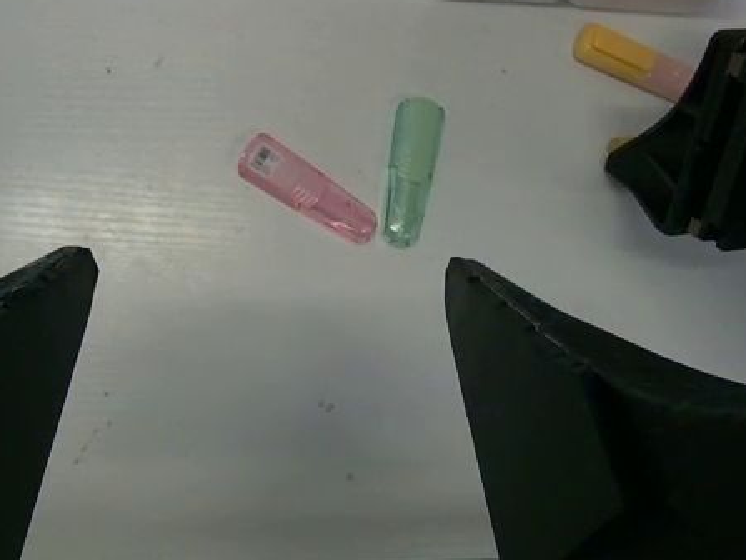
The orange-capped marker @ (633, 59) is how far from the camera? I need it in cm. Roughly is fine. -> 39 cm
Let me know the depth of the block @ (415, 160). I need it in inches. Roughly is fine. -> 15 in
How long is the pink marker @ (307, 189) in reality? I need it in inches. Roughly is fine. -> 3 in
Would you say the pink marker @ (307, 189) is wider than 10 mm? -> yes
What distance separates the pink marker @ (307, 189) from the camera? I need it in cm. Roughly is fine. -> 36 cm
